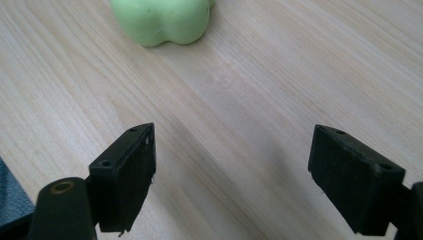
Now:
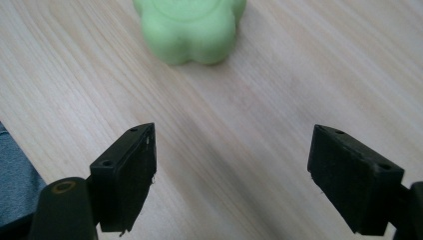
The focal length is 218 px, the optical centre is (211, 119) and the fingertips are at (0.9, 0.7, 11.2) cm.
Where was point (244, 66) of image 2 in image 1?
[223, 45]
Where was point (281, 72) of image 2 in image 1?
[262, 48]
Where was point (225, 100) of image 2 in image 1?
[205, 79]
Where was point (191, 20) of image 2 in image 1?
out of view
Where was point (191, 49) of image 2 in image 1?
[163, 24]
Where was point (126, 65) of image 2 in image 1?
[102, 51]
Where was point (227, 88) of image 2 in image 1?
[207, 67]
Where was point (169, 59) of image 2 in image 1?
[143, 39]
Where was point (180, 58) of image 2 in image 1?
[153, 36]
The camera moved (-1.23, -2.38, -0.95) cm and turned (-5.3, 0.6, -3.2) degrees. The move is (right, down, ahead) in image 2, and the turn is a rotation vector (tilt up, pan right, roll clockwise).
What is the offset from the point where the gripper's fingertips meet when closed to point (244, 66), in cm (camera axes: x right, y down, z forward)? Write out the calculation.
Same point in image 1: (223, 45)
Lens distortion: small
With the camera's turn undone = (223, 45) rotated by (5.3, -0.6, 3.2) degrees = (226, 23)
Shift in y = 23 - 66 = -43 px
Pixels from centre = 23 - 119 = -96 px
Depth = (focal length * move down - pixels from centre * move ahead) / shift = (218 * (-2.38) - (-96) * (-0.95)) / (-43) = (-518.84 - 91.2) / (-43) = -610.04 / (-43) = 14.2 cm
Right of the camera = (x - centre x) * depth / focal length = (244 - 211) * 14.2 / 218 = 2.1 cm
Down from the camera = (y - centre y) * depth / focal length = (66 - 119) * 14.2 / 218 = -3.5 cm
From the fingertips = (right, down, depth) - fingertips = (2.1, -3.5, 14.2) - (0.9, 0.7, 11.2) = (1.2, -4.2, 3.0) cm
If I closed now, would that point be between the fingertips? no
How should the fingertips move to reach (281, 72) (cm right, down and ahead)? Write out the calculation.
Same point in image 1: (262, 48)
Lens distortion: small
With the camera's turn undone = (262, 48) rotated by (5.3, -0.6, 3.2) degrees = (266, 28)
Shift in y = 28 - 72 = -44 px
Pixels from centre = 28 - 119 = -91 px
Depth = (focal length * move down - pixels from centre * move ahead) / shift = (218 * (-2.38) - (-91) * (-0.95)) / (-44) = (-518.84 - 86.45) / (-44) = -605.29 / (-44) = 13.8 cm
Right of the camera = (x - centre x) * depth / focal length = (281 - 211) * 13.8 / 218 = 4.4 cm
Down from the camera = (y - centre y) * depth / focal length = (72 - 119) * 13.8 / 218 = -3.0 cm
From the fingertips = (right, down, depth) - fingertips = (4.4, -3.0, 13.8) - (0.9, 0.7, 11.2) = (3.5, -3.7, 2.6) cm
If I closed now, would that point be between the fingertips? no
